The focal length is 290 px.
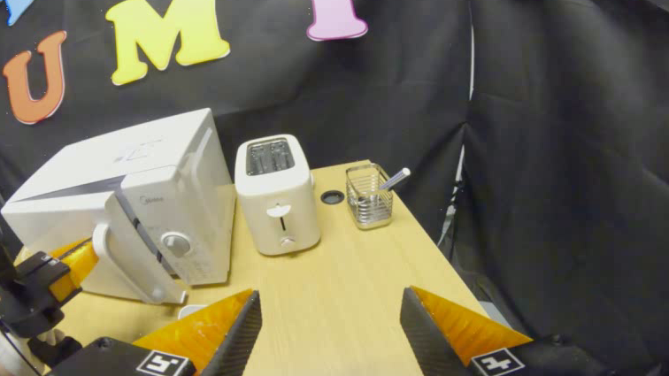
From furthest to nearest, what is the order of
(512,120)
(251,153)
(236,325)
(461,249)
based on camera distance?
1. (461,249)
2. (512,120)
3. (251,153)
4. (236,325)

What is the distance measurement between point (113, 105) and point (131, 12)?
326 millimetres

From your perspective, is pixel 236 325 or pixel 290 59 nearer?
pixel 236 325

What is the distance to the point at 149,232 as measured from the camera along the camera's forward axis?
1.047 feet

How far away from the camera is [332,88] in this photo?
74.2 centimetres

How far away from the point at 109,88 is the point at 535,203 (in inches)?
50.16

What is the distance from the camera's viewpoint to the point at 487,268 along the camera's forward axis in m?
0.92

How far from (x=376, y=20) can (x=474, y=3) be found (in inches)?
13.09

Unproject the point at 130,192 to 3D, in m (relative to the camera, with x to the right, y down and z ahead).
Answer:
(-0.248, 0.007, 0.280)

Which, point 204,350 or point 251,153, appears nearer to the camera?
point 204,350

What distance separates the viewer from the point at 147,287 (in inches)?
12.18

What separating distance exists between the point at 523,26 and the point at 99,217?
3.109 ft

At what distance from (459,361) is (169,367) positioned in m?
0.10

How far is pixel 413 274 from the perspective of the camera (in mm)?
431

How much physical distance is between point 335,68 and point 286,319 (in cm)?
68.9

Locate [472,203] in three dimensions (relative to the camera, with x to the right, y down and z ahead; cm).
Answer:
(50.9, 6.8, 95.6)

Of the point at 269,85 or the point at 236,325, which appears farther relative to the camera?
the point at 269,85

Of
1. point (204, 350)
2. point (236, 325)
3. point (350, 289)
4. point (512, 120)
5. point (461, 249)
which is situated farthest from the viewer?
point (461, 249)

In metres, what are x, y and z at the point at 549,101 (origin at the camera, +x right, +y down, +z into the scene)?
(0.536, -0.238, 0.513)

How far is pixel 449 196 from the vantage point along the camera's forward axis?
105.7 cm

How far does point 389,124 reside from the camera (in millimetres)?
832

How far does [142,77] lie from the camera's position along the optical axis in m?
0.60

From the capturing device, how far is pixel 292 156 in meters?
0.51
